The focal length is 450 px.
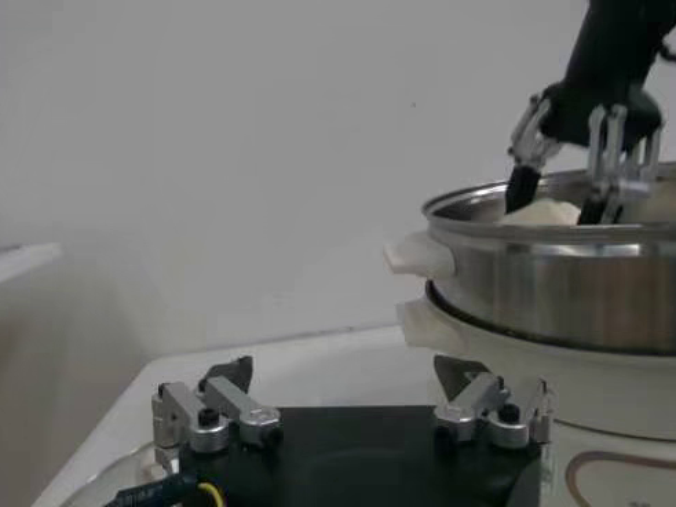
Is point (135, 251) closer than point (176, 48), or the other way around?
point (176, 48)

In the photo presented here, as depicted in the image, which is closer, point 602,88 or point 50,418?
point 602,88

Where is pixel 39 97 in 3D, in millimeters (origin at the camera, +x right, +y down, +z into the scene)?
(-418, -218, 613)

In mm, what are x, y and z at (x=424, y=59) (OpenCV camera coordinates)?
(121, -269, 636)

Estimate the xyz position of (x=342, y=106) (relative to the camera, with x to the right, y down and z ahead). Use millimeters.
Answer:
(5, -208, 644)

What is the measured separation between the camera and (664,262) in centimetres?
23.3

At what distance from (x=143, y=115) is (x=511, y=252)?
552 mm

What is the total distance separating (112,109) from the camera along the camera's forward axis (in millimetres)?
623

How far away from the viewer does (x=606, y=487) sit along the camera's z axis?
275mm

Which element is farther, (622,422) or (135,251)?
(135,251)

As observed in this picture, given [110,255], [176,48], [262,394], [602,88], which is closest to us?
[602,88]

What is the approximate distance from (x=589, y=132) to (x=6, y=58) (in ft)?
2.339

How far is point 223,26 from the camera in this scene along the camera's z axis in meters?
0.610

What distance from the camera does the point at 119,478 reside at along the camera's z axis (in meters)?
0.431

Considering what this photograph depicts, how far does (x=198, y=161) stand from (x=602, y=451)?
22.73 inches

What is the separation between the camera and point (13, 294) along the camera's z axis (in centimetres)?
67.4

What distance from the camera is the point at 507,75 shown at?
64.8cm

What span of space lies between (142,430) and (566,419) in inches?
17.52

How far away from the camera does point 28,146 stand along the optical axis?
2.057 feet

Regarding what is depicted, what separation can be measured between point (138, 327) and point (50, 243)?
18.1cm

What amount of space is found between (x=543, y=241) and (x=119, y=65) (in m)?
0.602

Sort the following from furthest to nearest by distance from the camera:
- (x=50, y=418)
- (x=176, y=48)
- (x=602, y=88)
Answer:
(x=50, y=418) → (x=176, y=48) → (x=602, y=88)

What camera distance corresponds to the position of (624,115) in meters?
0.286
